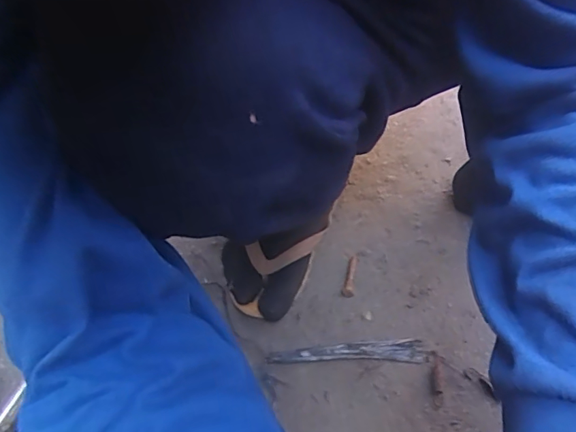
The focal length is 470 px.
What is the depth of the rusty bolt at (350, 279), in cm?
54.0
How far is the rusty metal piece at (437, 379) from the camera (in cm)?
46.8
